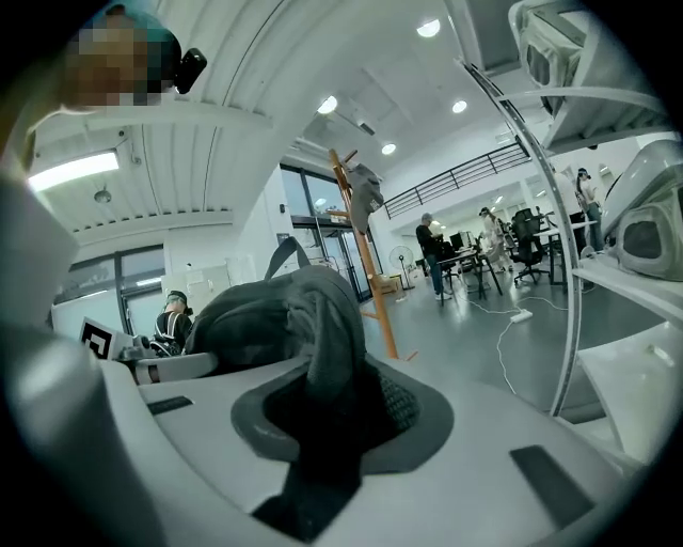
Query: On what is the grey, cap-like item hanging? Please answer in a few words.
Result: On the wooden coat stand
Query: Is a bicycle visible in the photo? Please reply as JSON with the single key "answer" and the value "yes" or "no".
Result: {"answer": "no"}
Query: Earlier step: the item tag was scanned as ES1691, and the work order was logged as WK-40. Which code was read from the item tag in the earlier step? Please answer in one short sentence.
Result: The item tag was scanned as ES1691.
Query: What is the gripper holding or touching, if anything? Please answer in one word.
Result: Bag
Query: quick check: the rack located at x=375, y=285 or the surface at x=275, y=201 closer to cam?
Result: rack located at x=375, y=285
